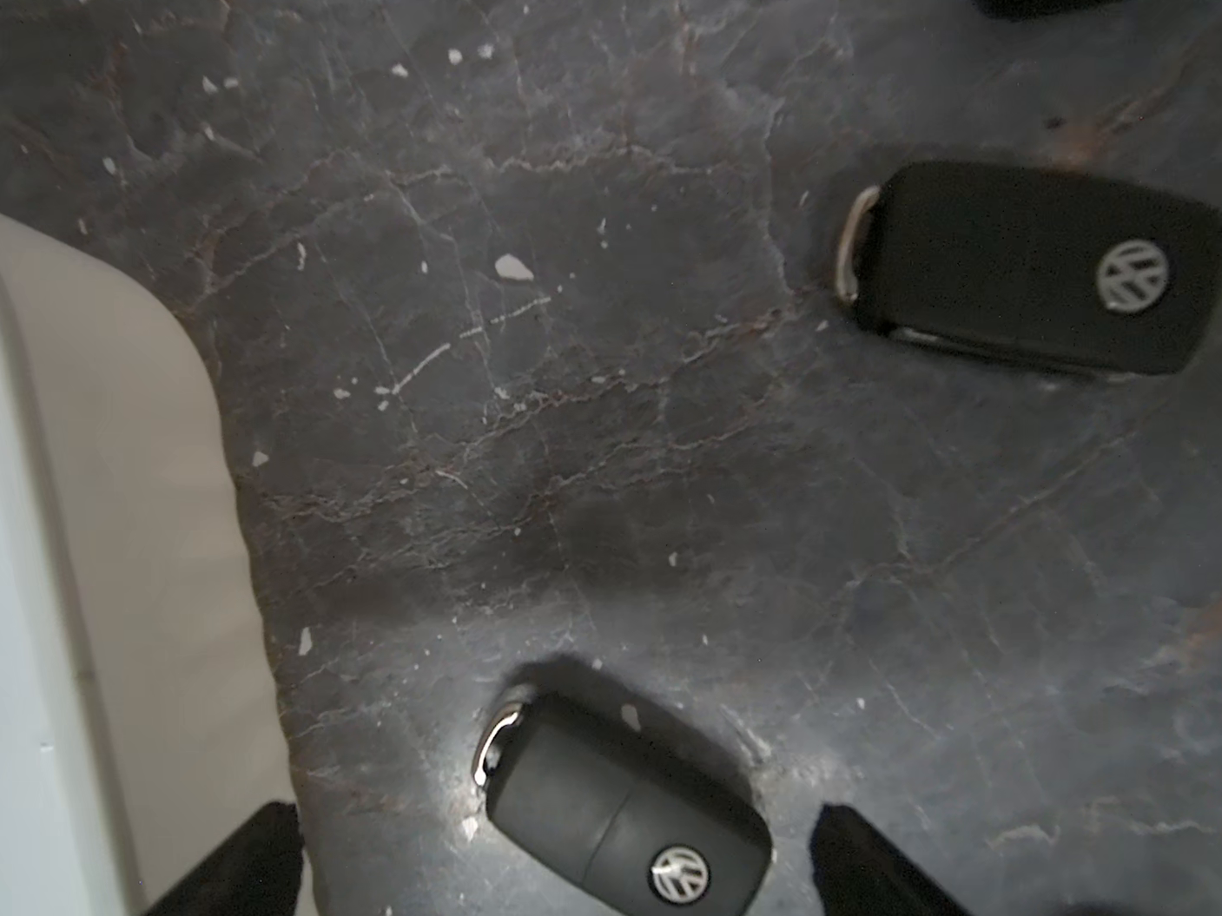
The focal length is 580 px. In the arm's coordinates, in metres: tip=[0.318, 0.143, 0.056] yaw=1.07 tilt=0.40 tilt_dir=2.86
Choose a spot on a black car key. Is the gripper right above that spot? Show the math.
Black car key: pixel (633, 827)
Going straight down, the gripper lands at: (584, 721)
Error right in the picture ≈ 0.011 m
Error up in the picture ≈ -0.022 m
Picture right, in the arm's axes = (cos(yaw), sin(yaw)) = (cos(1.07), sin(1.07)) = (0.480, 0.877)
Picture up, in the arm's axes = (-sin(yaw), cos(yaw)) = (-0.877, 0.480)
Move = error right × picture right + error up × picture up = 0.011 × (0.480, 0.877) + (-0.022) × (-0.877, 0.480) = (0.025, -0.001) m
Goal = tip + move = (0.318, 0.143) + (0.025, -0.001) = (0.343, 0.142) m
Distance to move = √(0.025² + (-0.001)²) = 0.025 m
Lined up (within 0.02 m)? 0.025 ≥ 0.02, so no
